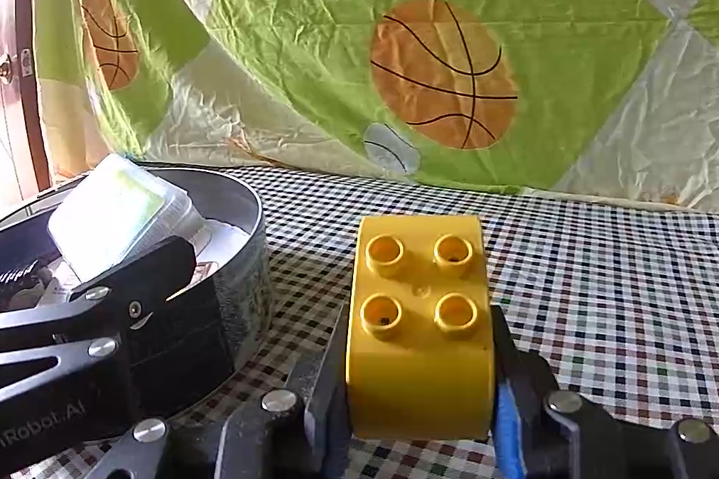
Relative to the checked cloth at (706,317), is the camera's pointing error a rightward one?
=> No
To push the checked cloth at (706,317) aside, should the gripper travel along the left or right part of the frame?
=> Right
